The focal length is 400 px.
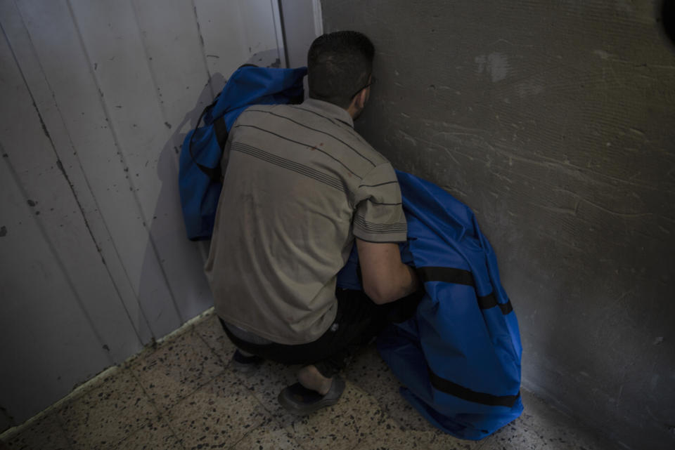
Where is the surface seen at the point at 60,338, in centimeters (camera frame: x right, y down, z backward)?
(-107, 44, -155)

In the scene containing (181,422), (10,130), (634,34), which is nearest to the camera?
(634,34)

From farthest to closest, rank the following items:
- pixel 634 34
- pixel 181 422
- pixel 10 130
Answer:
pixel 181 422, pixel 10 130, pixel 634 34

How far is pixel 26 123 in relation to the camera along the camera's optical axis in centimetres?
123

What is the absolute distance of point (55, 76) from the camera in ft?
4.07

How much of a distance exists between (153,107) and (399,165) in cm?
93

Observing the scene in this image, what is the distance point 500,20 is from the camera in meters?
1.03

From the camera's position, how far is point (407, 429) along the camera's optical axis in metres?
1.46

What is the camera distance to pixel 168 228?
168 centimetres

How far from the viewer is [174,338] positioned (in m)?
1.90

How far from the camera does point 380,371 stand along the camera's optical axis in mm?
1689

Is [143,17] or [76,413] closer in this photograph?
[143,17]

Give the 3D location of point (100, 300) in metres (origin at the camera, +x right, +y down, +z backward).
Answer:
(-0.94, 0.30, -1.60)

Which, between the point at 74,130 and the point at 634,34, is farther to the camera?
the point at 74,130

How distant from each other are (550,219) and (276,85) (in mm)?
1006

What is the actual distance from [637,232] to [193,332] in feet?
5.85

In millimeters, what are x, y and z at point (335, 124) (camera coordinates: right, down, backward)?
(-7, -300, -1196)

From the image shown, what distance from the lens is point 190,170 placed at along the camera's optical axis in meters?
1.50

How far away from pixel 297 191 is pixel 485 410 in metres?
0.95

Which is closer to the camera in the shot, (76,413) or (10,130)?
(10,130)

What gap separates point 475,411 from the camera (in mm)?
1327

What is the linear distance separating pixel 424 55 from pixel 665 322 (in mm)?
1010

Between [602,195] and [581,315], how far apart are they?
423 millimetres
